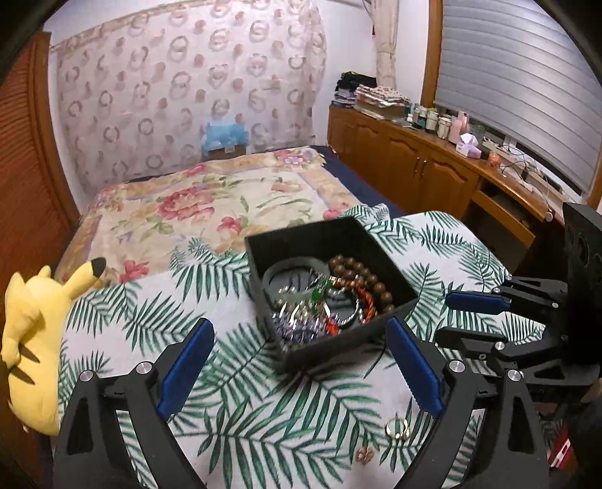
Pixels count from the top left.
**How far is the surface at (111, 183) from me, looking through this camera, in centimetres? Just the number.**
141.0

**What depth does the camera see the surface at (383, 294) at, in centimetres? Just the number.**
22.0

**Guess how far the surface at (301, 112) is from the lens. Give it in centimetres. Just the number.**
174.3

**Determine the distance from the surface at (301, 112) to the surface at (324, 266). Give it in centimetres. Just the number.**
195.8

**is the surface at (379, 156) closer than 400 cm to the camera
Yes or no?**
yes

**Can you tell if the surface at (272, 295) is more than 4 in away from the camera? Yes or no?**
yes

